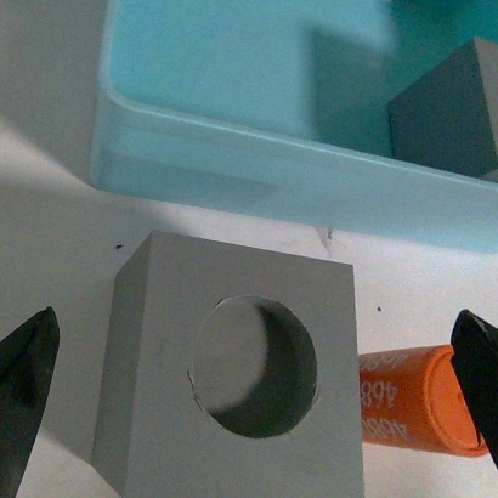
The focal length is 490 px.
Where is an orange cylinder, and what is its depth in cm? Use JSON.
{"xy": [417, 402], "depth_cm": 20.0}
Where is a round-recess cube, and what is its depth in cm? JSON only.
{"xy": [233, 384], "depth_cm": 18.1}
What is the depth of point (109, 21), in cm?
17.6
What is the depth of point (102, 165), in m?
0.228
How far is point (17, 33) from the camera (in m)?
0.279
